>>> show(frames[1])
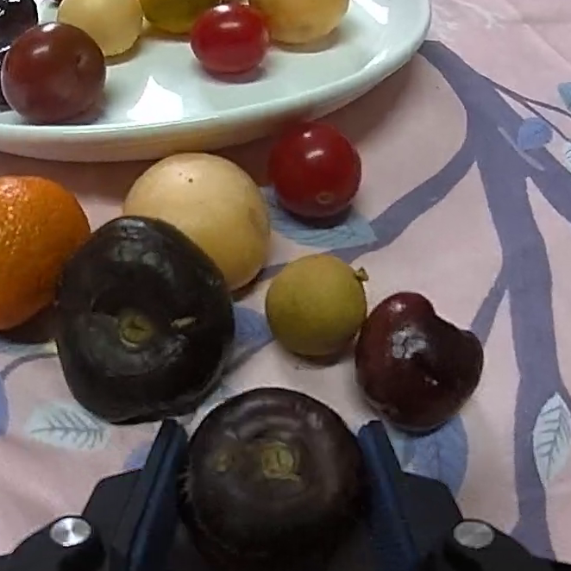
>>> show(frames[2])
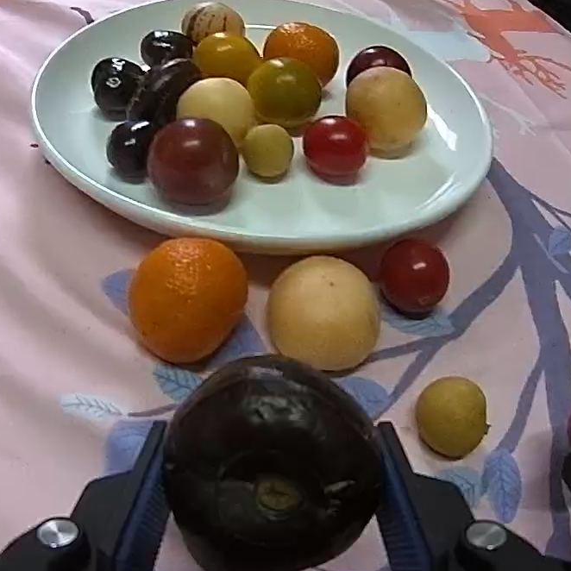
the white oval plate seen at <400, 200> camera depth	0.260 metres.
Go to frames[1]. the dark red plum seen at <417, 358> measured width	0.031 metres.
